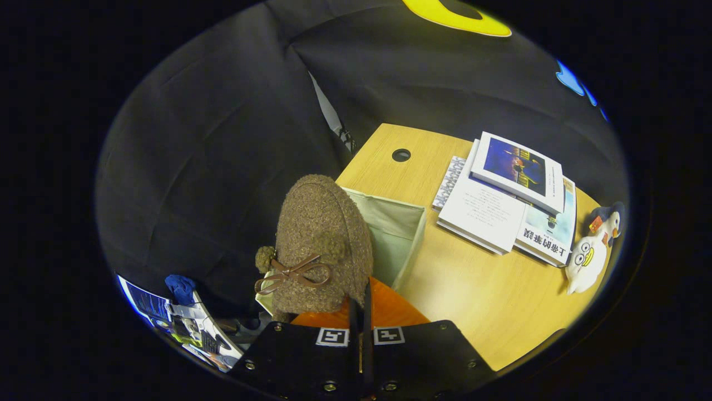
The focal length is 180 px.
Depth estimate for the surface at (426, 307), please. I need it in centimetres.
Estimated at 29.4 cm.

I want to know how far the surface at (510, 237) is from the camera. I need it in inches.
9.7 in, roughly.

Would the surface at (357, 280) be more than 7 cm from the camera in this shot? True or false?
True

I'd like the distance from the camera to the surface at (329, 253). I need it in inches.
I'd estimate 4.4 in.

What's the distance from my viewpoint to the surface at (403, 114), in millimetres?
The camera is 567 mm from the surface at (403, 114).

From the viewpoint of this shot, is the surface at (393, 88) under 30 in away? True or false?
True

